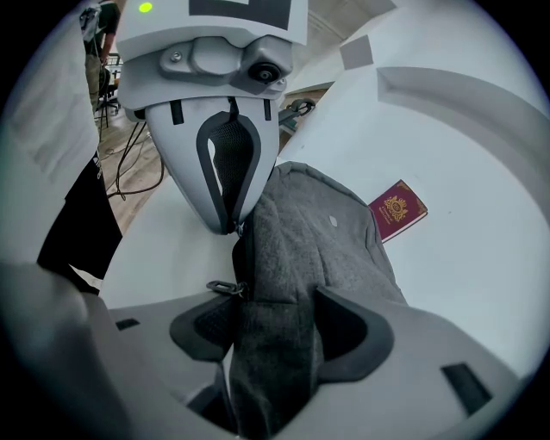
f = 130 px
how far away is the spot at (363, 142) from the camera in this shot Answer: 576 millimetres
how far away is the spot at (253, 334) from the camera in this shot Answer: 72 millimetres
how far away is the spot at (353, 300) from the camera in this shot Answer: 66 millimetres
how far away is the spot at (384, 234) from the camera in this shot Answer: 365 millimetres
